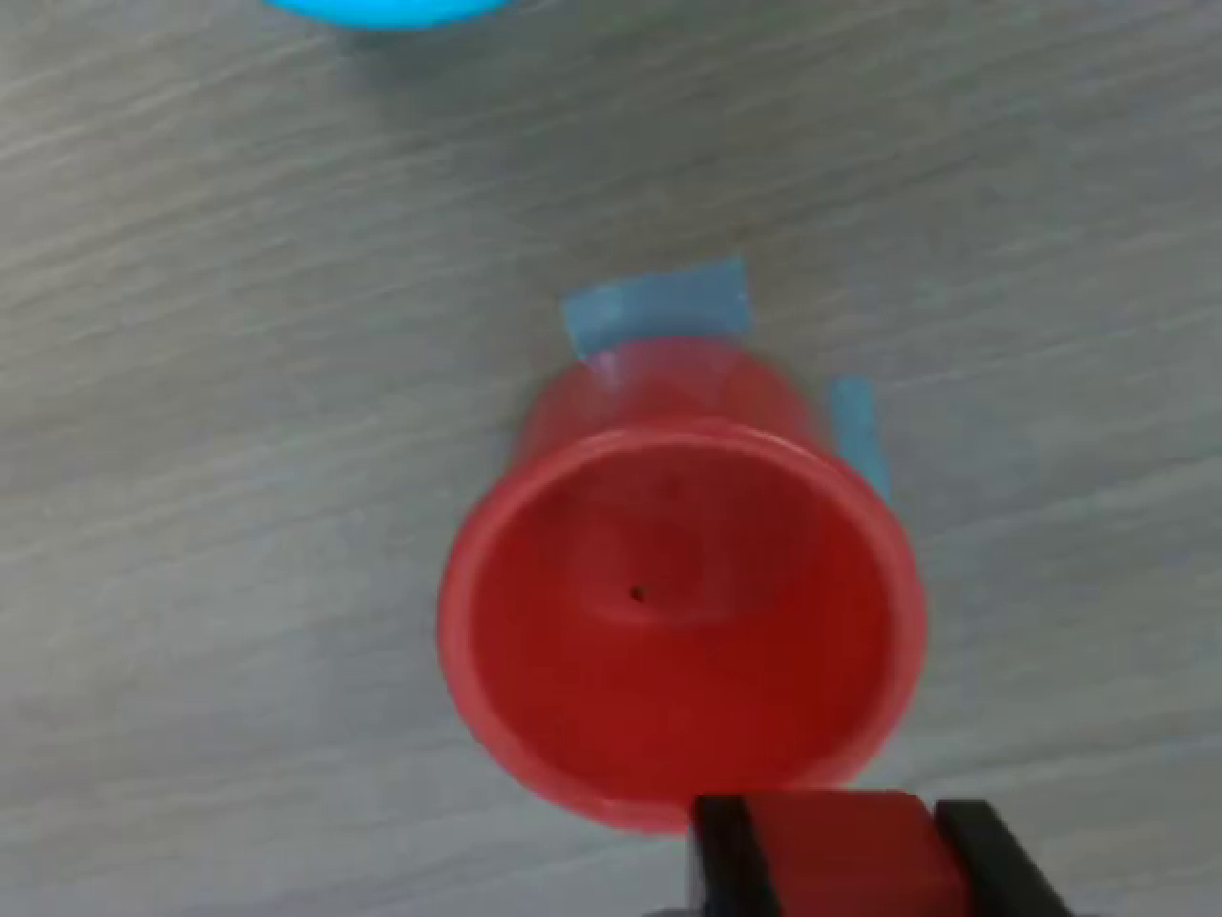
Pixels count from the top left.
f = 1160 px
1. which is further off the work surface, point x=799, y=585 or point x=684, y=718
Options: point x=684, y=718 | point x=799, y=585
point x=684, y=718
